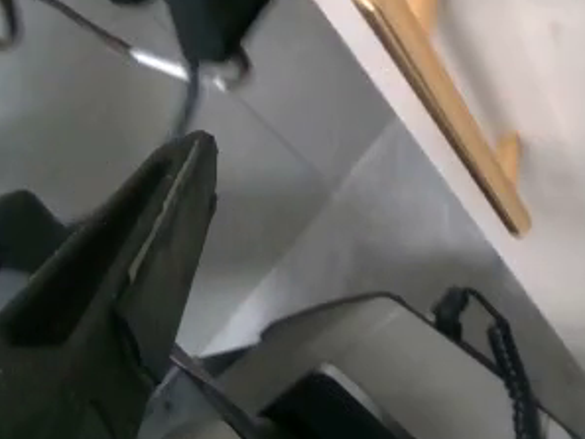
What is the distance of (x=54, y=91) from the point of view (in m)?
0.717

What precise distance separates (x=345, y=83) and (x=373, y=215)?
0.202 m

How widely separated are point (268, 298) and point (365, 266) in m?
0.164

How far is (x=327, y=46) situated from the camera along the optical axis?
882 millimetres

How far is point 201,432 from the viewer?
521mm

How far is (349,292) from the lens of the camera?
0.953 metres

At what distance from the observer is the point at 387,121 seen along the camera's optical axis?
1015 millimetres

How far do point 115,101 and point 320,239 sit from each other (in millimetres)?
382

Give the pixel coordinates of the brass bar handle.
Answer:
(442, 101)

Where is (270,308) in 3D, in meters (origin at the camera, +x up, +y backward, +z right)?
(-0.132, -1.016, -0.028)

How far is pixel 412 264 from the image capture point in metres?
0.912

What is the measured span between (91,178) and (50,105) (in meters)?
0.108

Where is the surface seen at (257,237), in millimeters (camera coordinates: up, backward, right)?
(-25, -998, -48)

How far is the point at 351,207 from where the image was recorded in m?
1.002

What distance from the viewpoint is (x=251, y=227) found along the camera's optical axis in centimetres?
98.1
